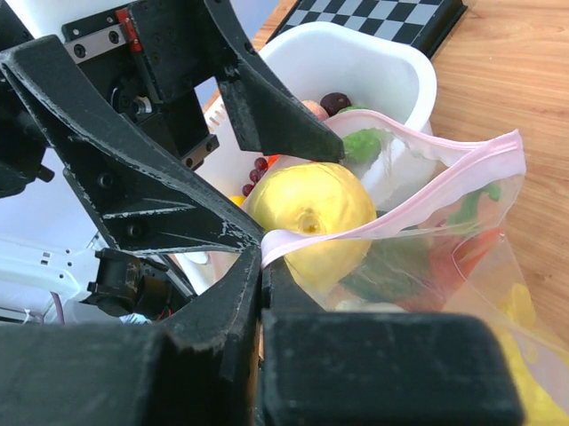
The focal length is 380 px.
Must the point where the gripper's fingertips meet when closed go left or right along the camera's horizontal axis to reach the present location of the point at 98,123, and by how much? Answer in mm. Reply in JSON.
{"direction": "left", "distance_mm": 65}

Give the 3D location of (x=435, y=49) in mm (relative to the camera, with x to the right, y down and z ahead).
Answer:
(220, -239, 554)

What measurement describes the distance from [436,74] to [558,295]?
0.33 meters

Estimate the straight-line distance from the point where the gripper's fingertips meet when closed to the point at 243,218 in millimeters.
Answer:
20

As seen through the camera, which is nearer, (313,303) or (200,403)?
(200,403)

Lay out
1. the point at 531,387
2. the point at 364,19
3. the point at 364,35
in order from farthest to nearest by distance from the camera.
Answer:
the point at 364,19 → the point at 364,35 → the point at 531,387

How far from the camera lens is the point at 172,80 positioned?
202 mm

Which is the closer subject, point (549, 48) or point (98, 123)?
point (98, 123)

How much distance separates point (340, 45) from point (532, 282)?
345 mm

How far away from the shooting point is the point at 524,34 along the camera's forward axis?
0.49 metres

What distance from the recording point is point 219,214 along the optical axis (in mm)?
158

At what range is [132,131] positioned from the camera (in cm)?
15.5

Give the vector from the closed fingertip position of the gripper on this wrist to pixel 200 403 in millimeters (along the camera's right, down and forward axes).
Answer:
(-4, 10, -95)

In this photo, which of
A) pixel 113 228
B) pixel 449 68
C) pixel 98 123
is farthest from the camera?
pixel 449 68

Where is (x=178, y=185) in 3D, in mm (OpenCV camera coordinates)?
(-44, -12, 156)

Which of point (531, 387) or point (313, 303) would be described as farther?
point (531, 387)

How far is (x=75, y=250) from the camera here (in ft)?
1.65

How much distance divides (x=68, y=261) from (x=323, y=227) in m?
0.44

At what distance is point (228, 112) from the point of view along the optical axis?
0.770ft

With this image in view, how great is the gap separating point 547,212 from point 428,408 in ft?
1.48

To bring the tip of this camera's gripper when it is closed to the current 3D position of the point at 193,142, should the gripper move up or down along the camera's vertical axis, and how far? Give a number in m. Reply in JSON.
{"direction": "up", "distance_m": 0.061}

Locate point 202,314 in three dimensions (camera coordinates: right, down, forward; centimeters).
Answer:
(-1.8, 2.3, 8.4)

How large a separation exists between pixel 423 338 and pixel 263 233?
0.13 m

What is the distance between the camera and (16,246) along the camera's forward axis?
459mm

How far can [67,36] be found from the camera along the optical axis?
164mm

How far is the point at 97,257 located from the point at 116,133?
16.69 inches

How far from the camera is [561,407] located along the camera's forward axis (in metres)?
0.32
